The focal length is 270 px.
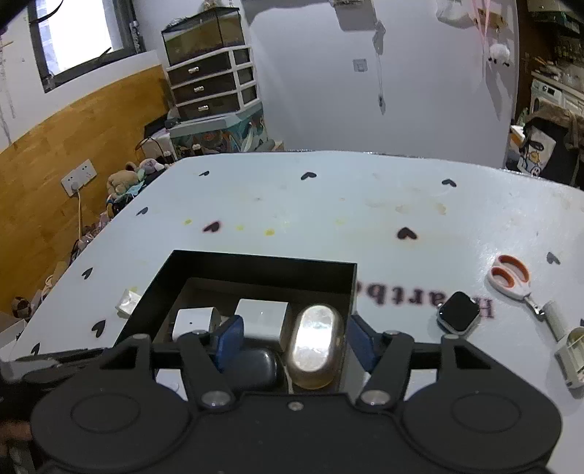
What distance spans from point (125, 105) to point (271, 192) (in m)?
1.107

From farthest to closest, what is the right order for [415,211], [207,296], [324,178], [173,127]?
[173,127]
[324,178]
[415,211]
[207,296]

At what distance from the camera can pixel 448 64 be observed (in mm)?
749

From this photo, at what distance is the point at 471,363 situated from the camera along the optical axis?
6.9cm

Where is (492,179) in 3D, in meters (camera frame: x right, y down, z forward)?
(0.372, -0.140, 0.409)

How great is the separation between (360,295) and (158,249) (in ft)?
1.057

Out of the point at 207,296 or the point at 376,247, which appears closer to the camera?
the point at 207,296

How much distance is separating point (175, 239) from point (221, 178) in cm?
19.2

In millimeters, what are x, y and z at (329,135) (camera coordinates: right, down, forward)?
(141, -533, 1157)

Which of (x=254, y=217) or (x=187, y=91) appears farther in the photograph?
(x=187, y=91)

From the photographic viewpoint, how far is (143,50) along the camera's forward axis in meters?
0.989

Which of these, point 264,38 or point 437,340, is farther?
point 264,38

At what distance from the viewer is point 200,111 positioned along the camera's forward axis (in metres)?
1.009

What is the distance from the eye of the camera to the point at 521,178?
0.400 m

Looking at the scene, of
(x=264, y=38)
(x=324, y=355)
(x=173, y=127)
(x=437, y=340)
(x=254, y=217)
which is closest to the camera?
(x=324, y=355)

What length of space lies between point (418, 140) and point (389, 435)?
121.4cm

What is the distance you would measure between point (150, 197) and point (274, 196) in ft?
1.051

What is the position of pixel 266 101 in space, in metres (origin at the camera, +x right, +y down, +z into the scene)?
(-0.148, -0.709, 1.134)

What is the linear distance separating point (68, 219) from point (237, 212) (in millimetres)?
924

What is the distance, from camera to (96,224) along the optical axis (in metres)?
0.929

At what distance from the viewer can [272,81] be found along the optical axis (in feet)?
3.467

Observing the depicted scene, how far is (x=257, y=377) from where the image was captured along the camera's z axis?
7.94 inches

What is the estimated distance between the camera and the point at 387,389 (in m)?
0.058
